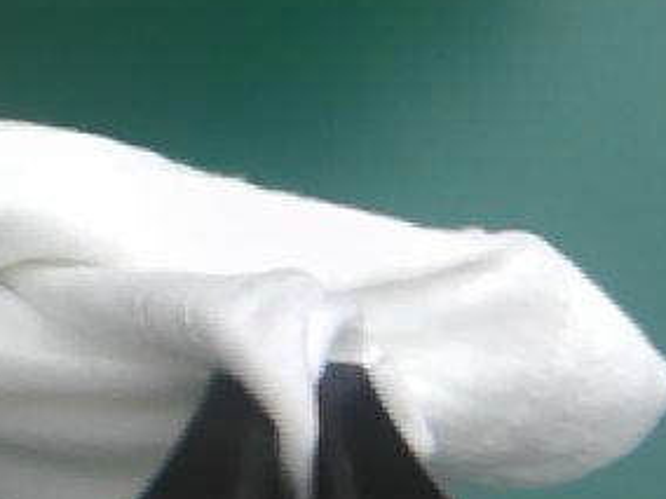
Input: 20 cm: is point <641, 322> farther than that from the camera?
[1] Yes
[2] No
Output: 1
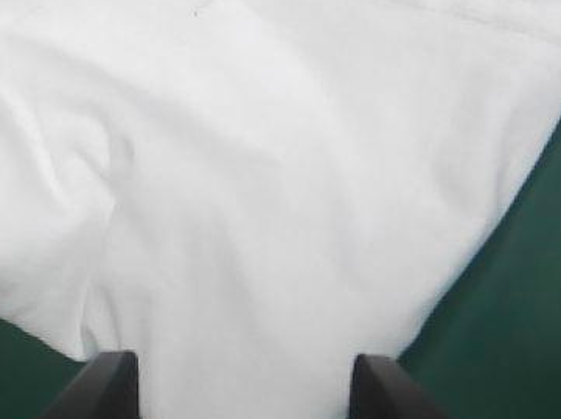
Input: 10 cm: is point <463, 95> farther than that from the camera?
[1] No
[2] Yes
Output: 2
